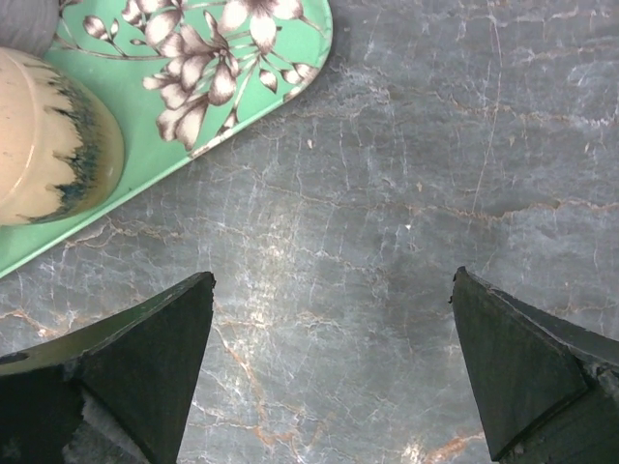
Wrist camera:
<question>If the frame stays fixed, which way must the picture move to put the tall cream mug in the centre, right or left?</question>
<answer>right</answer>
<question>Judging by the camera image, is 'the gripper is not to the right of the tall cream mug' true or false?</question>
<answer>false</answer>
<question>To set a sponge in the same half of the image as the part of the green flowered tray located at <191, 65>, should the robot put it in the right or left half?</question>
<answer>left</answer>
